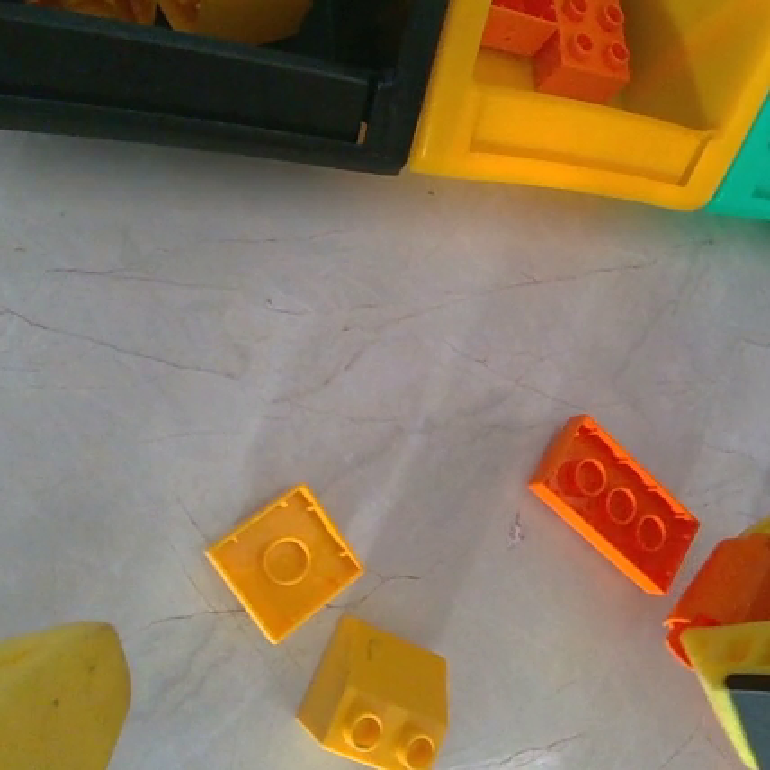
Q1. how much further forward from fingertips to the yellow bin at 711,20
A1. Around 21 cm.

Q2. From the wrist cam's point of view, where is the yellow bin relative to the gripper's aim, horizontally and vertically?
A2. Right: 8 cm, up: 8 cm.

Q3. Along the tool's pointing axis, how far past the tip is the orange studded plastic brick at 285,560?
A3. Around 9 cm.

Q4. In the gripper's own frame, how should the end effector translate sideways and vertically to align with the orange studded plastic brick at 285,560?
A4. Left: 5 cm, down: 5 cm.

